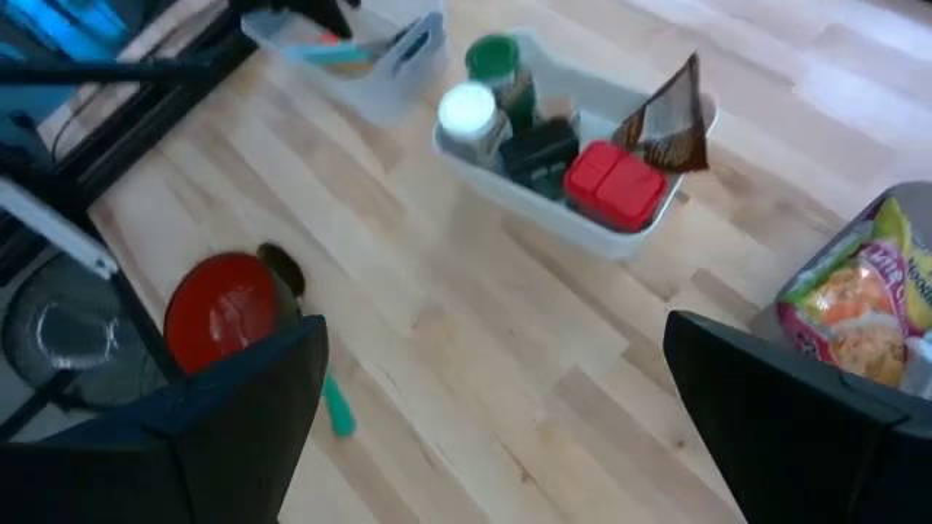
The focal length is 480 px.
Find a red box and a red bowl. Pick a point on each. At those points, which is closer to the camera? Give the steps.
Red box: at (615, 185), depth ≈ 33.7 cm
Red bowl: at (226, 315), depth ≈ 43.7 cm
Comparison: 33.7 < 43.7
Closer to the camera: red box
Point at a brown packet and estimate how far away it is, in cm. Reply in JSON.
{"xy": [670, 118], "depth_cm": 34.8}
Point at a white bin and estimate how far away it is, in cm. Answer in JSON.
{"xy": [527, 207], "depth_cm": 39.1}
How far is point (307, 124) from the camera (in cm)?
54.0
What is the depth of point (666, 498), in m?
0.343
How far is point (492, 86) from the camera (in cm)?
37.1
